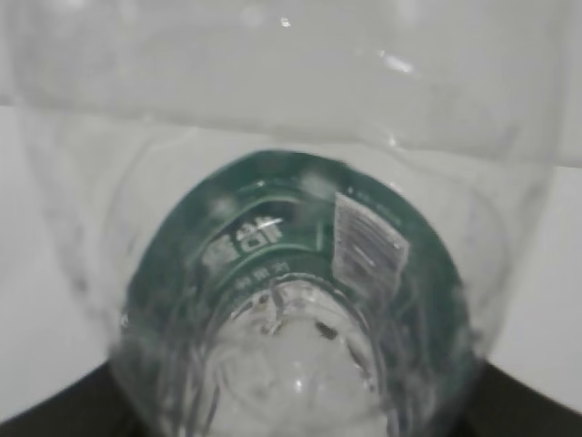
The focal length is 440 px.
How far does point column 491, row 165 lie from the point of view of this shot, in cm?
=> About 51cm from the camera.
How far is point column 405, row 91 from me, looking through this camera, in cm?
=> 50cm.
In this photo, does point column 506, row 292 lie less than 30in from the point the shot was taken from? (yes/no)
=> Yes
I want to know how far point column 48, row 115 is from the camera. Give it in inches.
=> Around 22in.
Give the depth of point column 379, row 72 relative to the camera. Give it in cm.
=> It's about 49cm away.
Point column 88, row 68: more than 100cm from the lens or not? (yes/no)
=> No
